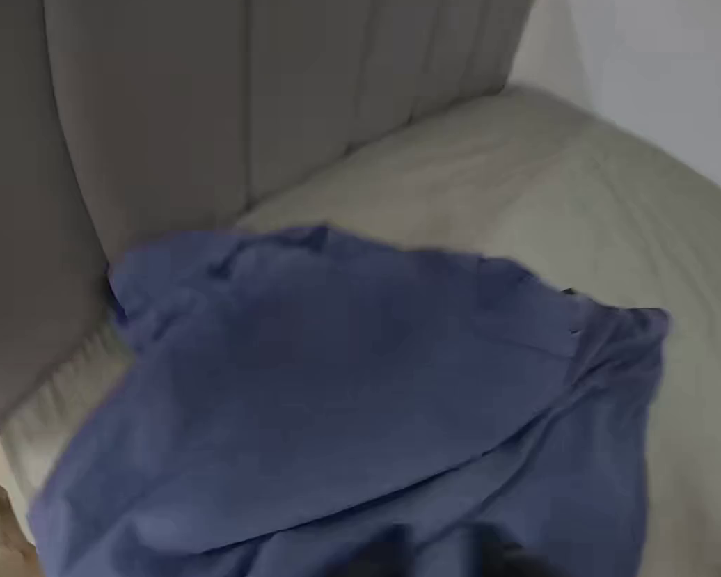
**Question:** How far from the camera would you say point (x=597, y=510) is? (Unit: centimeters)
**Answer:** approximately 19.5 cm

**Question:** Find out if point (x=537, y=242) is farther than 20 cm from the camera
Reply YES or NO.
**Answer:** YES

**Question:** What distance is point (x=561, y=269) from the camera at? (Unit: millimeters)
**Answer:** approximately 368 mm

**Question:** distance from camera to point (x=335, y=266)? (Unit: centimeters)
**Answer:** approximately 29.8 cm

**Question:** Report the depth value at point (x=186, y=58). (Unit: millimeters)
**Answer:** approximately 245 mm

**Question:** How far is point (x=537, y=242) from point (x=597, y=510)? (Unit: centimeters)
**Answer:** approximately 28.2 cm

